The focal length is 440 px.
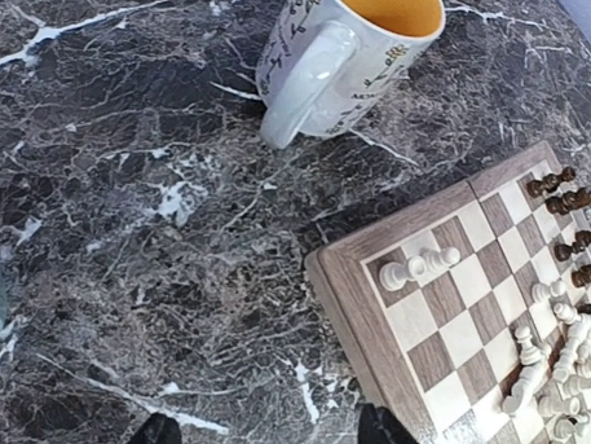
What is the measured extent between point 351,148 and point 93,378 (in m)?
0.235

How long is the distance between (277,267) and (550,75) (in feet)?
1.464

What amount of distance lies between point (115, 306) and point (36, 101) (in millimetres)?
145

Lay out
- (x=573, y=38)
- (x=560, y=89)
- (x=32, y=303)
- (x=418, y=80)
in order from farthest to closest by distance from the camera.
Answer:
(x=573, y=38), (x=560, y=89), (x=418, y=80), (x=32, y=303)

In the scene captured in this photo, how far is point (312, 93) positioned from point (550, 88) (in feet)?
1.358

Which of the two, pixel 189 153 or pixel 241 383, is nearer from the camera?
pixel 241 383

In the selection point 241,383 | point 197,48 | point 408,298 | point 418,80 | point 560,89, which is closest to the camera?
point 241,383

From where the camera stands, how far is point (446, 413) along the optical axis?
26.1cm

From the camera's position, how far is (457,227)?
307 mm

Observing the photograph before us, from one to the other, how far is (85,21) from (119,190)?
0.460ft

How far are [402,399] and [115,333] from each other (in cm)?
17.4

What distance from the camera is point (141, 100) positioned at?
0.914 feet

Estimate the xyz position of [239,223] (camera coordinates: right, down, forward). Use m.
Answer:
(-0.035, 0.001, 0.278)

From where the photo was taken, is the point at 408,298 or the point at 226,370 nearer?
the point at 226,370

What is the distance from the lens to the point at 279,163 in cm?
30.2

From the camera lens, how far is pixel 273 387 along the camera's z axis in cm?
25.4

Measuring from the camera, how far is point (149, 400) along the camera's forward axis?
0.743 feet

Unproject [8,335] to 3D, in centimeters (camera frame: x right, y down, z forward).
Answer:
(-15.9, 6.6, 20.7)

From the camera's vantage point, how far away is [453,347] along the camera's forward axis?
277 mm

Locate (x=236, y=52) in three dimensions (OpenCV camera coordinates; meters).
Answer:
(-0.044, -0.128, 0.318)

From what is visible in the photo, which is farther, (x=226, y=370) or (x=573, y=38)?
(x=573, y=38)

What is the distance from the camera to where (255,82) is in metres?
0.306

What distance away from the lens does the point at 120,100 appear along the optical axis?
273 millimetres
